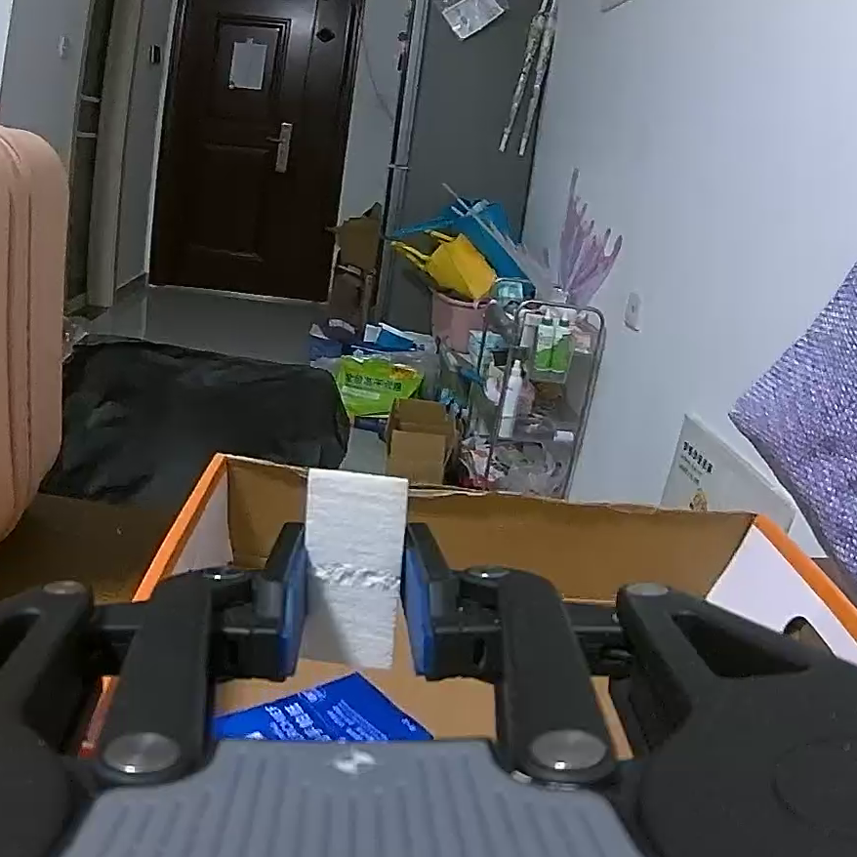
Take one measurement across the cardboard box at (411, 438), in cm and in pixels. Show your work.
True span ≈ 19.3 cm
Edge pixels: (385, 432), (453, 449)
Span in pixels = √((453 − 385)² + (449 − 432)²) = 70 px
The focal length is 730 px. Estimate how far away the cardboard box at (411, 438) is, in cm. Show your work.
Depth = focal length × true span / span in pixels = 730 × 19.3 / 70 = 201.3 cm
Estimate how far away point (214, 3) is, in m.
4.150
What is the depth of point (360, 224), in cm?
424.2
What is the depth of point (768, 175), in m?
1.132
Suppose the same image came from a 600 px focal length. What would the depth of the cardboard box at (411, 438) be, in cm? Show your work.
Depth = focal length × true span / span in pixels = 600 × 19.3 / 70 = 165.4 cm
